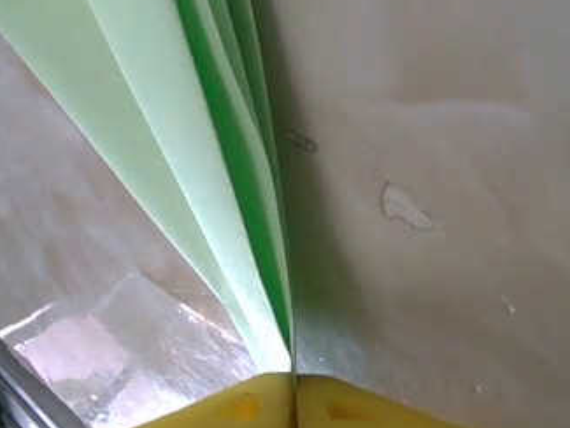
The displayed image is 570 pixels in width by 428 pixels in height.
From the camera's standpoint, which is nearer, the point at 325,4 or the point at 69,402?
the point at 325,4

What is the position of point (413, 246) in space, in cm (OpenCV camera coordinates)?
(1.4, 0.4, 7.9)

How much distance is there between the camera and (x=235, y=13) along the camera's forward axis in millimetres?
80

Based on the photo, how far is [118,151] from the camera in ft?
0.40

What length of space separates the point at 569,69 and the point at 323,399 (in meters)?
0.05

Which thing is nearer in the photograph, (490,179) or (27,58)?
(490,179)

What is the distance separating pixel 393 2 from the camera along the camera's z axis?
65 millimetres

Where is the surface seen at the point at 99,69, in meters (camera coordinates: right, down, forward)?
(-0.031, -0.024, 0.113)

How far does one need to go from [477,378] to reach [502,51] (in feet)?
0.13

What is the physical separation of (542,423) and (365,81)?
0.04 metres

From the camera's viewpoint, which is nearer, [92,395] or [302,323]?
[302,323]

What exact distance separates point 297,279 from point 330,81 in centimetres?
3.3

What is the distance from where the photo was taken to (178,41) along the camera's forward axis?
0.09 meters

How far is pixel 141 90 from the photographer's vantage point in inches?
4.03

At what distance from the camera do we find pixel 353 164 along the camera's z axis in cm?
7.9

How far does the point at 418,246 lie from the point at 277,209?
0.02 meters

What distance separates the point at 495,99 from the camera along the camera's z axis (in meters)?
0.06

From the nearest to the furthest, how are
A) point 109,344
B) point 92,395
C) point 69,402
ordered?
point 109,344 → point 92,395 → point 69,402

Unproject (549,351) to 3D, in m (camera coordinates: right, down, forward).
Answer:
(0.027, 0.014, 0.071)

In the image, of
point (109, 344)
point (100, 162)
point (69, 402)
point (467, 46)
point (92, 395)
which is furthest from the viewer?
point (69, 402)

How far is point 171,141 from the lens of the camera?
0.10m

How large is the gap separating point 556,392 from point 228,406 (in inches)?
1.42

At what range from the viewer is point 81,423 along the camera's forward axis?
8.94 inches
